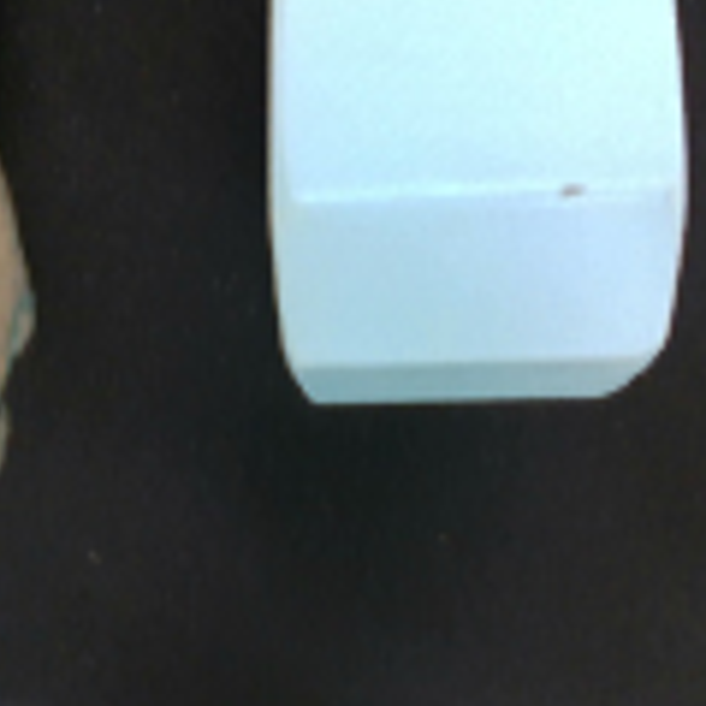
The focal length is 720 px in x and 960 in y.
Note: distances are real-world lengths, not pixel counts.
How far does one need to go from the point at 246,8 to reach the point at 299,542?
0.280 ft

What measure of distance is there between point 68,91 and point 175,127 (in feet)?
0.063

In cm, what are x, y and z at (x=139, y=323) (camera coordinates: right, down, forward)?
(-4.3, -0.4, 14.5)

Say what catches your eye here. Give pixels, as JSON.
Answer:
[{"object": "carton", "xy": [483, 198]}]

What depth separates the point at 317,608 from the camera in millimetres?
169

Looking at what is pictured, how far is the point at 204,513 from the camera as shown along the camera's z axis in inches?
6.32

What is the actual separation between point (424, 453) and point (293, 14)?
0.284ft

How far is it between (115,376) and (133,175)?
0.107 feet

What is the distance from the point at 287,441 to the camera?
0.155 meters

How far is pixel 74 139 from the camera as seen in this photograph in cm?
13.3

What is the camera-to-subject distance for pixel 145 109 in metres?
0.132

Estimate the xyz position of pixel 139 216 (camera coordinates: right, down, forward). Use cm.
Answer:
(-4.1, -1.9, 13.8)

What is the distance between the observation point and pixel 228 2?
0.418 ft

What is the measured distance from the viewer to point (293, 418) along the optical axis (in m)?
0.153

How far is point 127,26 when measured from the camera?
12.8 cm
